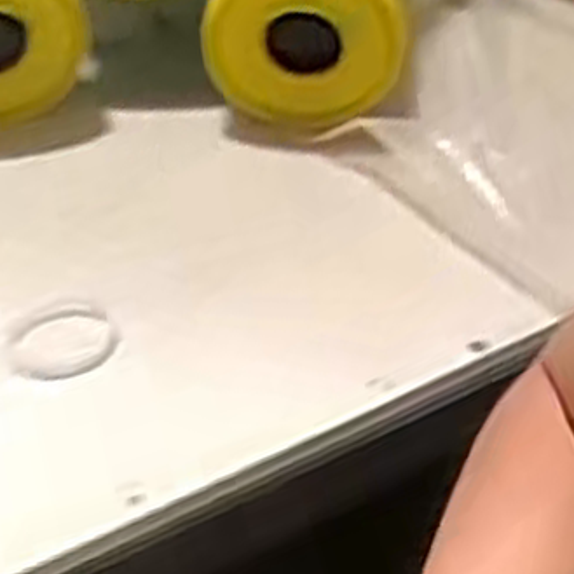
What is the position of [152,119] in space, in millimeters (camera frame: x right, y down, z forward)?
(-107, -132, 1007)

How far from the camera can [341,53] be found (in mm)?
962

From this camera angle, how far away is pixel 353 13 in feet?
3.108

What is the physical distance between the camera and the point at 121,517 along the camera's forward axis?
0.852 m

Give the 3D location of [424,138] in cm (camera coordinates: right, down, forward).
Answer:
(10.3, -11.0, 95.9)

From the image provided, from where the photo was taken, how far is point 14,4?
0.976m

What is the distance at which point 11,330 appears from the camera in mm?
766

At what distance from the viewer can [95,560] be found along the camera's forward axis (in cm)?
61.2

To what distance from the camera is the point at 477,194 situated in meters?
0.858

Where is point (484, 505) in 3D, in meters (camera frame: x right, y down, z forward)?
(0.072, 0.079, 0.451)

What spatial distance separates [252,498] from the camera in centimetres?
66.9

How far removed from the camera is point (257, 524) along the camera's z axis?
2.249ft
